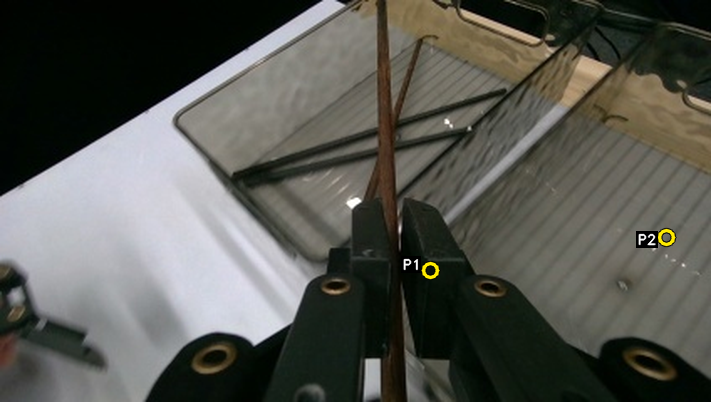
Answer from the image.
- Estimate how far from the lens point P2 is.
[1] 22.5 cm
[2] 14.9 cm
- 1
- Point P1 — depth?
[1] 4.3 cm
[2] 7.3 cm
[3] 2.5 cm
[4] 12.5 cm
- 2
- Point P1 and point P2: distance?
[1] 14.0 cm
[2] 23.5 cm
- 2
